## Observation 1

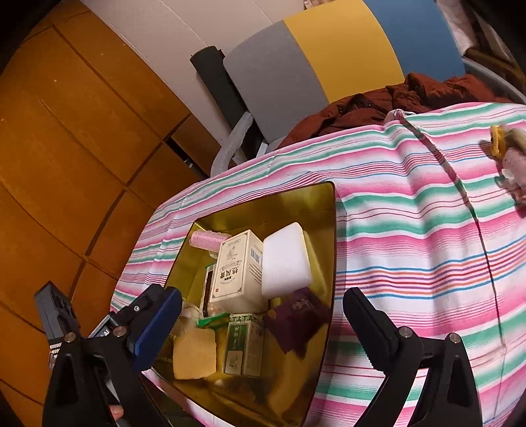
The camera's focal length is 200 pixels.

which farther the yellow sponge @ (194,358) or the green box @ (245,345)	yellow sponge
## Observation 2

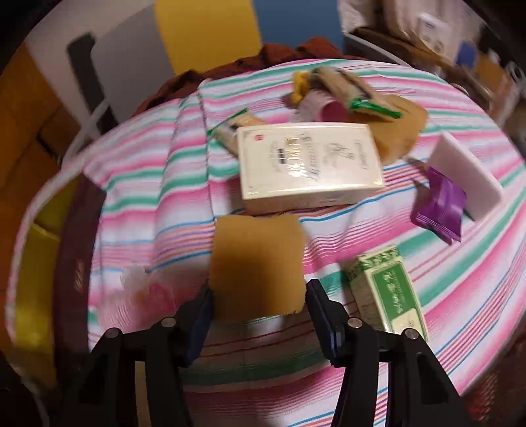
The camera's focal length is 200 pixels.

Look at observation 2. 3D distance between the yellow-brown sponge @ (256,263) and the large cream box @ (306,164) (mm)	70
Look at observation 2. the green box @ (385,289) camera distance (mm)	110
